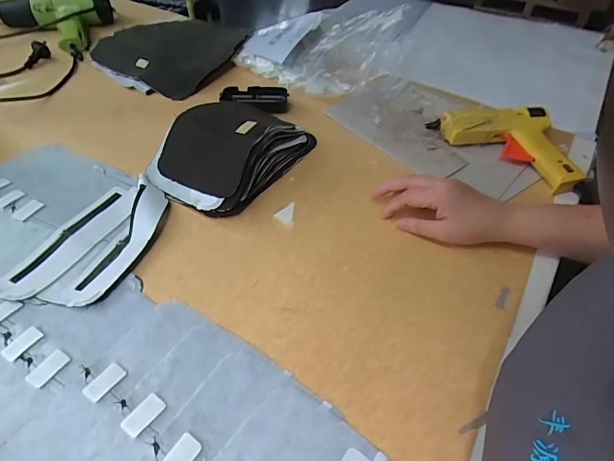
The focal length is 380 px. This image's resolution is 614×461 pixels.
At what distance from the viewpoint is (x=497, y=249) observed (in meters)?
0.450

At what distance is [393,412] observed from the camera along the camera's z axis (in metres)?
0.330

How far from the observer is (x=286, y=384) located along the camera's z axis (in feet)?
1.123

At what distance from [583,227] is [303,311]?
313 millimetres

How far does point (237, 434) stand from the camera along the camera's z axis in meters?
0.312

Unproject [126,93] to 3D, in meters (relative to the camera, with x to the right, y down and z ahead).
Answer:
(-0.322, -0.245, 0.679)

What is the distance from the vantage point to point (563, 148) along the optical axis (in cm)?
57.8

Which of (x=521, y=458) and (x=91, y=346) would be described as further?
(x=91, y=346)

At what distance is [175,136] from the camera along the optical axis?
1.605 feet

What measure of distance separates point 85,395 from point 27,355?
7.7 centimetres

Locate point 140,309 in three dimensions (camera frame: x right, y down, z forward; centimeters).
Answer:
(-17.0, 8.1, 39.0)

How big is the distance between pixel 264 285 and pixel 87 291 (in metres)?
0.185

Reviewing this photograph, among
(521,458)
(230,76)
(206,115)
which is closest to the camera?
(521,458)

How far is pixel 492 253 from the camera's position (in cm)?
44.9

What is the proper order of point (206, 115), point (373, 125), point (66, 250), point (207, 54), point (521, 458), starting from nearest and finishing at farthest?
point (521, 458) < point (66, 250) < point (206, 115) < point (373, 125) < point (207, 54)

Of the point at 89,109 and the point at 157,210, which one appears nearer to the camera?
the point at 157,210

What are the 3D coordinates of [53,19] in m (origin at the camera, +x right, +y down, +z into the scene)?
(-0.530, -0.442, 0.796)

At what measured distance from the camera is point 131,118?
0.673 meters

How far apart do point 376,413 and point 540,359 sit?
137 millimetres

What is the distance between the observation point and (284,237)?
46.5 centimetres

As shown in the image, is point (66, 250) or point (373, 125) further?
point (373, 125)

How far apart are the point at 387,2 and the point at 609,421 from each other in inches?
53.17

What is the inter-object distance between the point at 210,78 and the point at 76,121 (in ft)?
0.796
